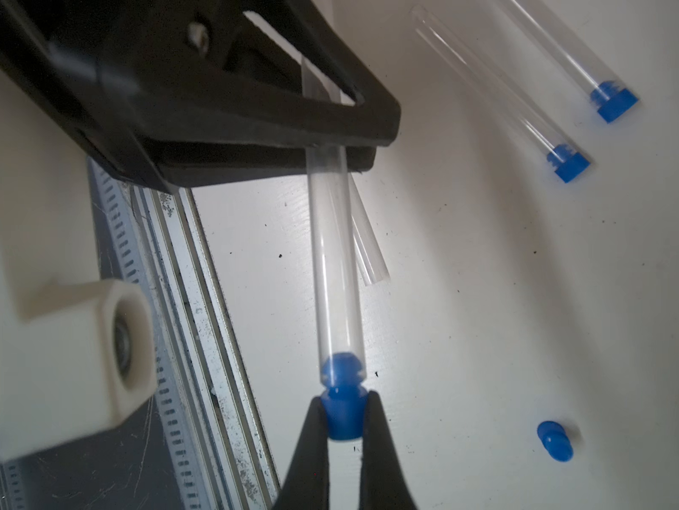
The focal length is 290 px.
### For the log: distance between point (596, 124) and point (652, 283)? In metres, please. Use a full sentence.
The vector from point (596, 124) to point (652, 283) has a length of 0.097 m.

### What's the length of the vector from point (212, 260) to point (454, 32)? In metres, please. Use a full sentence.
The straight-line distance between point (212, 260) and point (454, 32) is 0.273 m.

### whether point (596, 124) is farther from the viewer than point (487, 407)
No

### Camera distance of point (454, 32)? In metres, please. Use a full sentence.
From the lens, point (454, 32) is about 0.202 m away.

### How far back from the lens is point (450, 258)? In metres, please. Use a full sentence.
The photo places point (450, 258) at a depth of 0.212 m.

